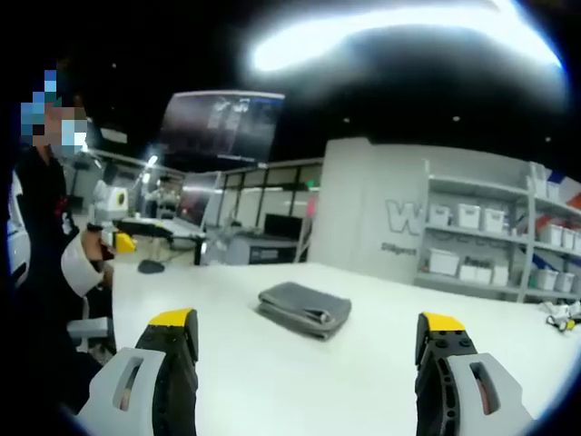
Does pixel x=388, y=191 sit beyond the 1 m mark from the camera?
yep

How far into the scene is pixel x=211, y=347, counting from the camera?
0.24 m

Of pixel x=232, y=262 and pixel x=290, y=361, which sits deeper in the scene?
pixel x=232, y=262

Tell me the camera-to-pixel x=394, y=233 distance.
2.55 m

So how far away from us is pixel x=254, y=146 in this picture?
0.69 m

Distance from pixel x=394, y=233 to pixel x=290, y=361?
2.66 m

